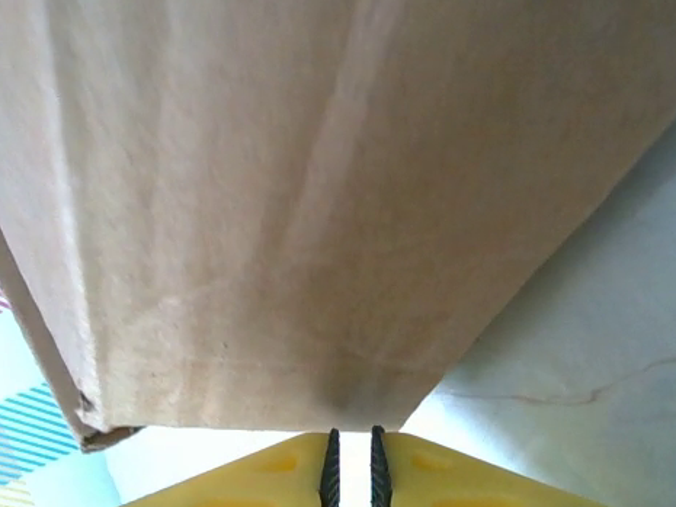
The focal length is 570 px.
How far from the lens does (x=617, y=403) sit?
7.2cm

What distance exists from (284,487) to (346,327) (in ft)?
0.070

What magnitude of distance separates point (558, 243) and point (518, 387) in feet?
0.096

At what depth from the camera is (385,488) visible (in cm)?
7.2

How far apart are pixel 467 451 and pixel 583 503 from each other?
0.120ft

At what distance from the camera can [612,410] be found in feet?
0.239

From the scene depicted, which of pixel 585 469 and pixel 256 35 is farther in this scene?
pixel 585 469

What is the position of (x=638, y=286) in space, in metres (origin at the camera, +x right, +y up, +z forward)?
(0.035, -0.004, 0.065)

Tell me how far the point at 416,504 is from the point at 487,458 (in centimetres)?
3.5

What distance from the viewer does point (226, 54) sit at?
5.0 cm

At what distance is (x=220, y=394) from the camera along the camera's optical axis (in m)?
0.090

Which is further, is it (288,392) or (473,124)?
(288,392)

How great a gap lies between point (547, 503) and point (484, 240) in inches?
1.23

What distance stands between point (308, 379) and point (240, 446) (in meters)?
0.129

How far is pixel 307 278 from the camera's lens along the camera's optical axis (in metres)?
0.071

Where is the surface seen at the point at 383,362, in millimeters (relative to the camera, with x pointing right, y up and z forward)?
(7, -16, 84)

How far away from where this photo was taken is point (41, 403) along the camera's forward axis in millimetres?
621

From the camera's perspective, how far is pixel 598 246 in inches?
2.67

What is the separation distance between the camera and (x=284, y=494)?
6.9 cm

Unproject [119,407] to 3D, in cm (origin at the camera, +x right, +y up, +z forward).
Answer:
(-3.5, -2.5, 9.3)

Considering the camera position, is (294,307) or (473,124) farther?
(294,307)
